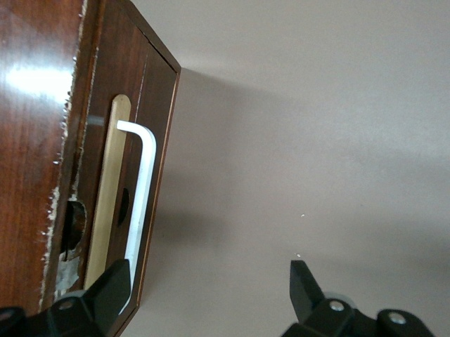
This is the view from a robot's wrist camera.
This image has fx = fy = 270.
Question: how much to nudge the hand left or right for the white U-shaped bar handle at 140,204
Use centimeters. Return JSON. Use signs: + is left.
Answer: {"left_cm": 6.0}

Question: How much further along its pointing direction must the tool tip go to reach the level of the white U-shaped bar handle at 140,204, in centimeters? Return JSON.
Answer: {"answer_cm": 5.9}

